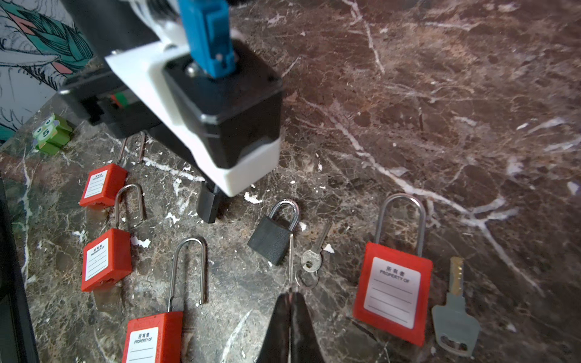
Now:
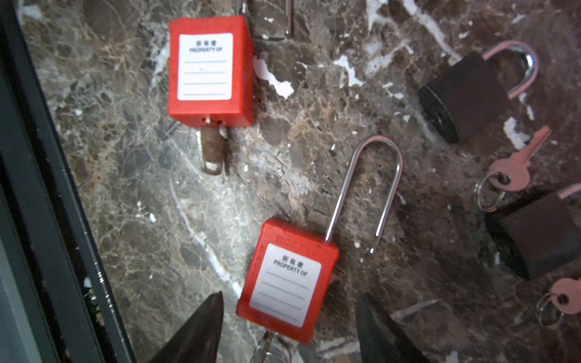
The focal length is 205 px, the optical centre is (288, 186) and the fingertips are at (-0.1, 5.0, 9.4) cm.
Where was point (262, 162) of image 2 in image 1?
[141, 287]
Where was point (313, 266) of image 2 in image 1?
[154, 331]
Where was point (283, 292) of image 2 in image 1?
[141, 359]
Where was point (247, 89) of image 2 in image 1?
[124, 255]
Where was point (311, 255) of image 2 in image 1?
[152, 325]
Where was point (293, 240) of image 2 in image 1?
[142, 322]
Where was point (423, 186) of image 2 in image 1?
[219, 248]
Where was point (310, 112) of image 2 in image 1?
[159, 246]
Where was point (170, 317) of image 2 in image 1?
out of view
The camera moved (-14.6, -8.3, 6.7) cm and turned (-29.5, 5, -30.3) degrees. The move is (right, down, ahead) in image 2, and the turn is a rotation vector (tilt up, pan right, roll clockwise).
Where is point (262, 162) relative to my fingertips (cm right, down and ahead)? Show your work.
Same point in image 1: (141, 287)
Lens distortion: small
With the camera's turn undone = (141, 287) rotated by (29.5, -5, 30.3) degrees = (110, 86)
Shift in x = 110 - 262 = -152 px
Pixels from centre = 110 - 288 = -178 px
Depth = (focal length · move right - pixels from centre · move ahead) / shift = (205 · (-14.6) - (-178) · 6.7) / (-152) = (-2993 - (-1192.6)) / (-152) = -1800.4 / (-152) = 11.8 cm
Right of the camera = (x - centre x) · depth / focal length = (262 - 288) · 11.8 / 205 = -1.5 cm
Down from the camera = (y - centre y) · depth / focal length = (162 - 186) · 11.8 / 205 = -1.4 cm
From the fingertips = (right, down, depth) - fingertips = (-1.5, -1.4, 11.8) - (-0.1, 5.0, 9.4) = (-1.4, -6.4, 2.4) cm
Would the fingertips close on that exact spot? no
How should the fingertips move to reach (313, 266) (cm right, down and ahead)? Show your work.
Same point in image 1: (154, 331)
Lens distortion: small
With the camera's turn undone = (154, 331) rotated by (29.5, -5, 30.3) degrees = (118, 134)
Shift in x = 118 - 313 = -195 px
Pixels from centre = 118 - 288 = -170 px
Depth = (focal length · move right - pixels from centre · move ahead) / shift = (205 · (-14.6) - (-170) · 6.7) / (-195) = (-2993 - (-1139)) / (-195) = -1854 / (-195) = 9.5 cm
Right of the camera ≈ 1.2 cm
Down from the camera ≈ 3.5 cm
From the fingertips = (right, down, depth) - fingertips = (1.2, 3.5, 9.5) - (-0.1, 5.0, 9.4) = (1.3, -1.5, 0.1) cm
Would the fingertips close on that exact spot? maybe
